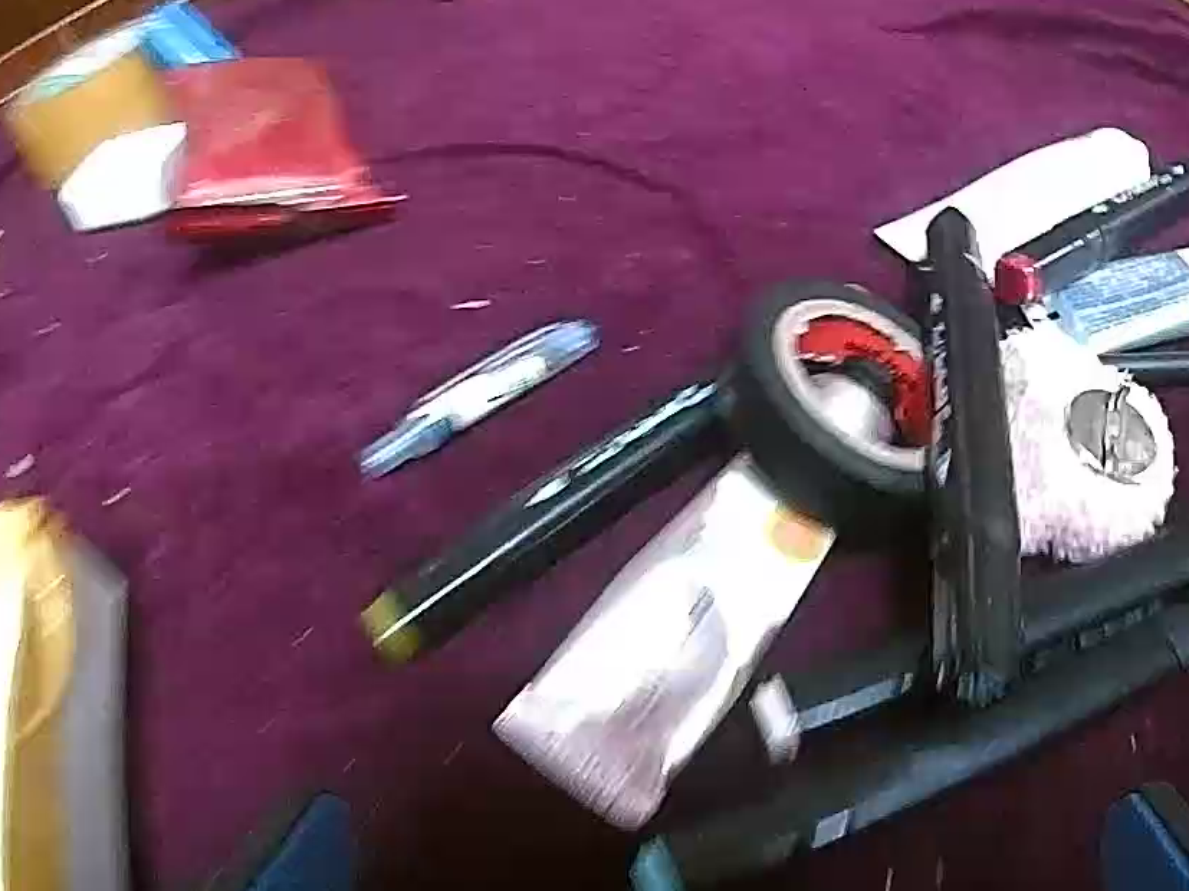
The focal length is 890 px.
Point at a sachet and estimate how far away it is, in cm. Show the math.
Pixel: (676, 631)
Endpoints: (558, 786), (789, 511)
Size in the image = sqrt((789 - 558)^2 + (786 - 511)^2) = 359 px
Actual size ≈ 7.1 cm
Distance from the camera = focal length * actual size / size in the image = 890 * 7.1 / 359 = 17.6 cm
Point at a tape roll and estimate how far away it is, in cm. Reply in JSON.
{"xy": [833, 394], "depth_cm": 18.3}
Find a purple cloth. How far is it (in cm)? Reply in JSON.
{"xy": [719, 45], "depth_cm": 34.0}
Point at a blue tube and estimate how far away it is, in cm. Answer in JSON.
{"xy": [1178, 285], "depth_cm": 21.9}
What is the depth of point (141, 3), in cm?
73.1
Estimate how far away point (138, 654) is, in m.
0.184
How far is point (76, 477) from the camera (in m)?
0.219
